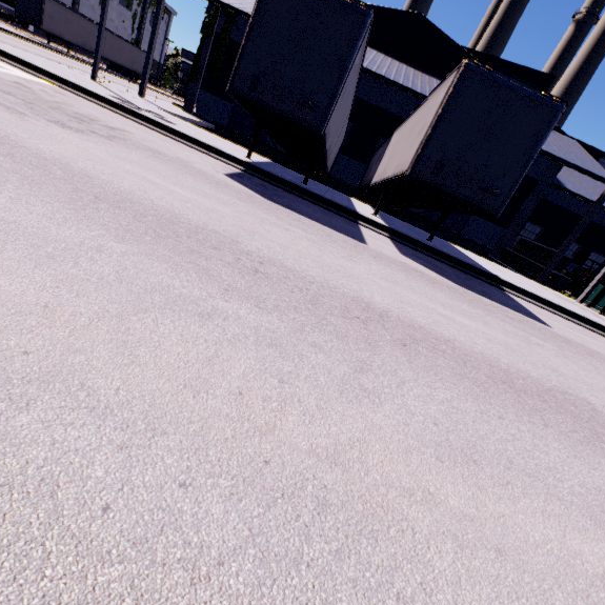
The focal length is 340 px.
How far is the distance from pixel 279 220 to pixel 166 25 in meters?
93.5

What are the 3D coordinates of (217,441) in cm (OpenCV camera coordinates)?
(-41, 66, 163)

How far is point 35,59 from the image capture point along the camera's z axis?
11.8m

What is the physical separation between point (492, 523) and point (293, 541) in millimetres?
1256

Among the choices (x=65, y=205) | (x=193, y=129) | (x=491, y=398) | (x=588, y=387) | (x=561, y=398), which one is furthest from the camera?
(x=193, y=129)

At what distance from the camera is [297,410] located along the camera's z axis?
6.73ft

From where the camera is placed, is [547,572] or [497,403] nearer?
[547,572]

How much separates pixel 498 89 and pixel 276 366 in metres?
9.11

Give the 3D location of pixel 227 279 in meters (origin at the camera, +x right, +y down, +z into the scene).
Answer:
(-0.72, -0.23, 3.21)

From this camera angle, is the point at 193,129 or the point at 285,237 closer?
the point at 285,237

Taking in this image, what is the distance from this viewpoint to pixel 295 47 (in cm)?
770

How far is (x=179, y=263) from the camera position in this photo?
3069 mm

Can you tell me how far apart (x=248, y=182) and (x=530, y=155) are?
23.0 ft

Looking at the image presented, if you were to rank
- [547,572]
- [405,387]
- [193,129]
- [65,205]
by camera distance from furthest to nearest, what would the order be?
[193,129] → [65,205] → [405,387] → [547,572]

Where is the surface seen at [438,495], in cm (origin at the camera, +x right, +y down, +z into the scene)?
(76, 107, 196)

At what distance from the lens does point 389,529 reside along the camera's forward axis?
1.63 metres

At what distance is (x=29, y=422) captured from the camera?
1328mm

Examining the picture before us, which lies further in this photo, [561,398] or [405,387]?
[561,398]

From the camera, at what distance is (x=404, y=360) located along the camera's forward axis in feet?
10.8

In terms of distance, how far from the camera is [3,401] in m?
1.35

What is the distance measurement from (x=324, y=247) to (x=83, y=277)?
4.22 meters

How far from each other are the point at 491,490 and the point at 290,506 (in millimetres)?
1430

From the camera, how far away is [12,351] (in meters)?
1.56
